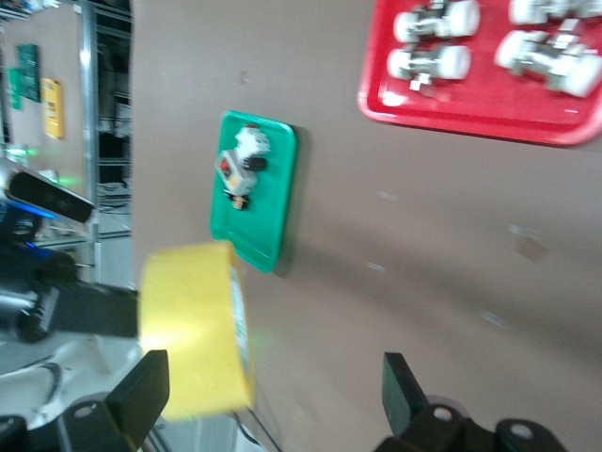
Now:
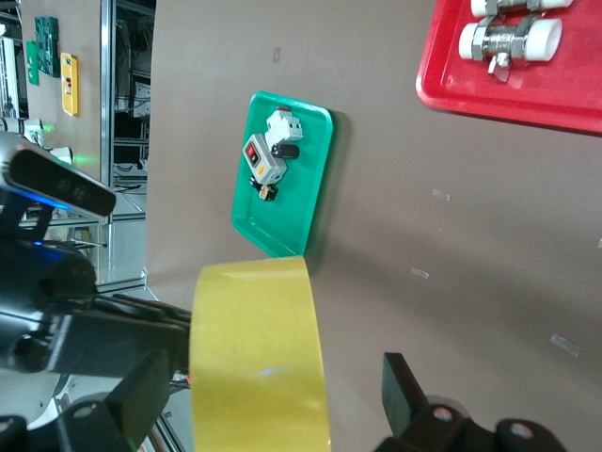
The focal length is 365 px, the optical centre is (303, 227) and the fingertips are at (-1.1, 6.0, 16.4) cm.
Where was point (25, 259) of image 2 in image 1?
[21, 255]
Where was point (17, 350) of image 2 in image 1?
[17, 324]
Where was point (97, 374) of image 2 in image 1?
[81, 333]
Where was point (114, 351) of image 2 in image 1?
[93, 317]
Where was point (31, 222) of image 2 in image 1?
[24, 231]
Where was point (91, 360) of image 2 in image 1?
[76, 325]
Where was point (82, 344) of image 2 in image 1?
[68, 314]
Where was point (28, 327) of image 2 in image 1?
[25, 305]
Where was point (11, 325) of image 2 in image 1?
[12, 304]
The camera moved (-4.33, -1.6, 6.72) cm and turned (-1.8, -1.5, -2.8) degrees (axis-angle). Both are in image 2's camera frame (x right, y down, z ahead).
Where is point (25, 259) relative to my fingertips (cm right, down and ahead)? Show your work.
Match in image 1: (21, 255)
Lens distortion: small
Corrected for the turn = (21, 255) rotated by (1.8, 1.5, 2.8) degrees = (36, 230)
Parallax in y = 230 - 259 = -29 px
Pixels from centre = 230 - 227 = 3 px
Depth = (focal length * move down - pixels from centre * move ahead) / parallax = (365 * (-1.6) - 3 * 6.72) / (-29) = (-584 - 20.16) / (-29) = -604.16 / (-29) = 20.8 cm
Right of the camera ≈ -16.0 cm
Down from the camera ≈ 1.9 cm
From the fingertips = (right, down, depth) - fingertips = (-16.0, 1.9, 20.8) - (-1.1, 6.0, 16.4) = (-14.9, -4.1, 4.4) cm
Between the fingers? no
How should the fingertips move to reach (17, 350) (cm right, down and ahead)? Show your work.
Match in image 1: (17, 324)
Lens distortion: small
Corrected for the turn = (17, 324) rotated by (1.8, 1.5, 2.8) degrees = (30, 297)
Parallax in y = 297 - 350 = -53 px
Pixels from centre = 297 - 227 = 70 px
Depth = (focal length * move down - pixels from centre * move ahead) / parallax = (365 * (-1.6) - 70 * 6.72) / (-53) = (-584 - 470.4) / (-53) = -1054.4 / (-53) = 19.9 cm
Right of the camera ≈ -15.8 cm
Down from the camera ≈ 6.8 cm
From the fingertips = (right, down, depth) - fingertips = (-15.8, 6.8, 19.9) - (-1.1, 6.0, 16.4) = (-14.7, 0.8, 3.5) cm
Between the fingers? no
